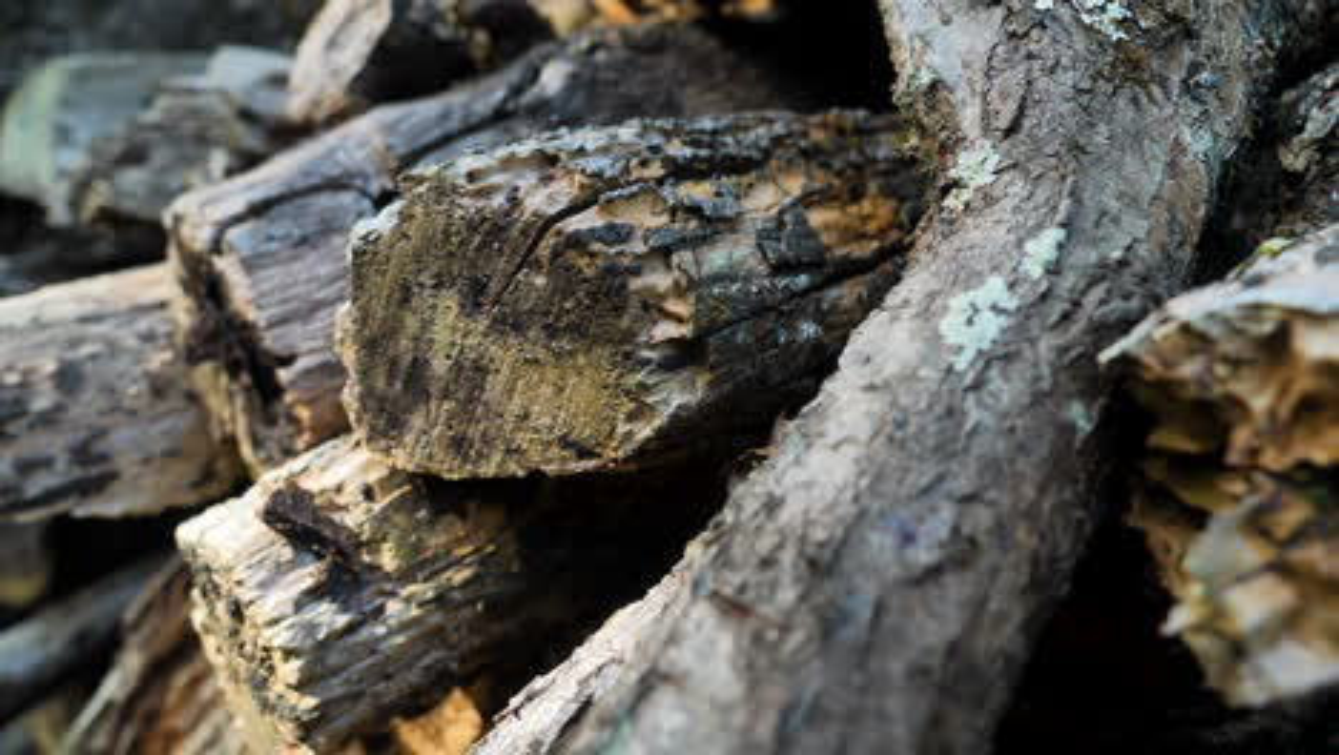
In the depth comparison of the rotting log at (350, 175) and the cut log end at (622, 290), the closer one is the cut log end.
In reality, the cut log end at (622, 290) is 11.4 cm wide.
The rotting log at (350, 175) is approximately 13.1 cm in width.
